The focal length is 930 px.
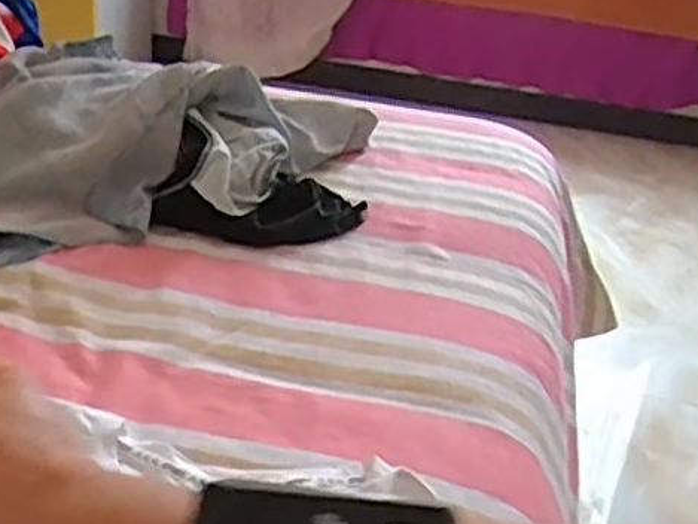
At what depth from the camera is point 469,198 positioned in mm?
1028

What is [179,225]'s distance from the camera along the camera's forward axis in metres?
0.878

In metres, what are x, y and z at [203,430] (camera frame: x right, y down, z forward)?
(-0.101, 0.117, 0.643)

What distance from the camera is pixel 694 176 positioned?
263.9 cm

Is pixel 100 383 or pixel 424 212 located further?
pixel 424 212

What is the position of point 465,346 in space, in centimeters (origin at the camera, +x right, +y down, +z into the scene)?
(9.4, 6.8, 76.2)

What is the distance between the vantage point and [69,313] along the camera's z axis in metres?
0.745

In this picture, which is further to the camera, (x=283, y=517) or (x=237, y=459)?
(x=237, y=459)

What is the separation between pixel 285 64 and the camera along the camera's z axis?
2.816m

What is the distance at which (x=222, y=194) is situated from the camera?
0.874 metres

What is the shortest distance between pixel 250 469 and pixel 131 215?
352 millimetres

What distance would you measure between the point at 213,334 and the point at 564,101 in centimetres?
230.9

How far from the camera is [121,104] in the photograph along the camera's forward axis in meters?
0.937

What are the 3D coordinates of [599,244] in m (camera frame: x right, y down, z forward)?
(0.559, -0.039, 2.102)

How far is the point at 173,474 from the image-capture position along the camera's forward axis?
590 mm

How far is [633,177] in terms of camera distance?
8.214 ft

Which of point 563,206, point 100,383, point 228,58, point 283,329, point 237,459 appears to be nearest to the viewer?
point 237,459

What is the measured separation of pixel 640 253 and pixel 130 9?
1520 millimetres

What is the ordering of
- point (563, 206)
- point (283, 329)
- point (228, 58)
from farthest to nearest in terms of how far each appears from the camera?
1. point (228, 58)
2. point (563, 206)
3. point (283, 329)

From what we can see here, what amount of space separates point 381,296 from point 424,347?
0.290ft

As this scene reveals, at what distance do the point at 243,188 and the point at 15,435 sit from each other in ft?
1.927

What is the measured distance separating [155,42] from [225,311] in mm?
2162

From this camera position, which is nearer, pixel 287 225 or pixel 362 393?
pixel 362 393
